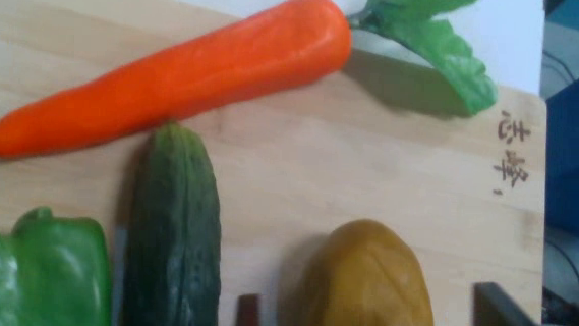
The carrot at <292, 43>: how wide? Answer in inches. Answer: 1.2in
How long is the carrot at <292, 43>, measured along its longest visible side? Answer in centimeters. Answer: 16.6cm
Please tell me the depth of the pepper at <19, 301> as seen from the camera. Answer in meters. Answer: 0.205m
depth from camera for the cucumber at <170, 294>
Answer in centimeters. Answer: 23.8cm
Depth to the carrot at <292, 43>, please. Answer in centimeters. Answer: 28.5cm
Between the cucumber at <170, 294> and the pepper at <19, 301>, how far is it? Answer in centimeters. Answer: 5.6cm
